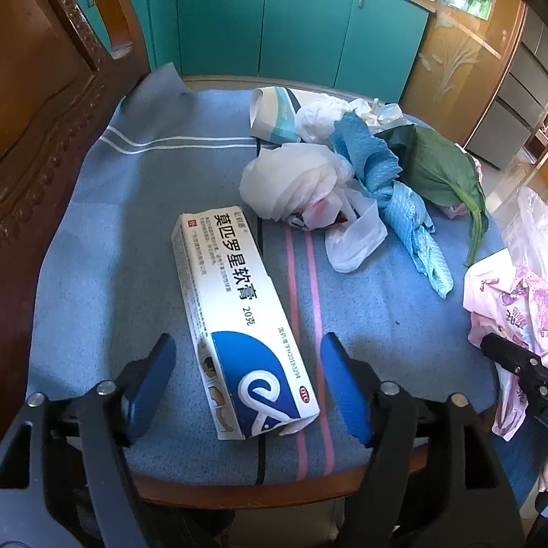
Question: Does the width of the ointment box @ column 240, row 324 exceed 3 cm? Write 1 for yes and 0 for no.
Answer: 1

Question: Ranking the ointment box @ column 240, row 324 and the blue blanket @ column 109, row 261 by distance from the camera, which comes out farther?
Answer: blue blanket

